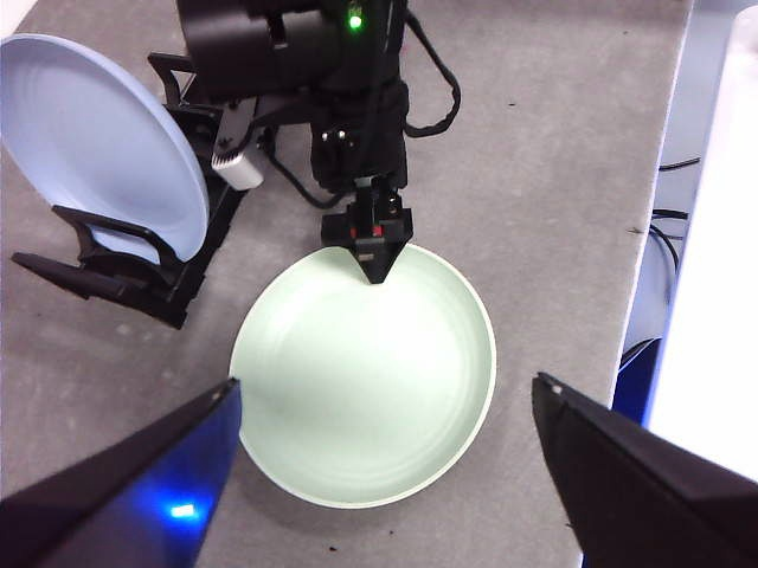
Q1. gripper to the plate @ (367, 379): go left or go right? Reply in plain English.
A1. Compared with the jaws, the plate @ (367, 379) is off to the left.

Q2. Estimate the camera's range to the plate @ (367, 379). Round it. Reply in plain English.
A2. Relative to the camera, the plate @ (367, 379) sits at a depth of 16 inches.

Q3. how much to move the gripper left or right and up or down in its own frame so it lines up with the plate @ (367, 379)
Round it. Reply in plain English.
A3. To center the plate @ (367, 379) on the tool axis, the gripper moves 1 inch to the left and 5 inches down.

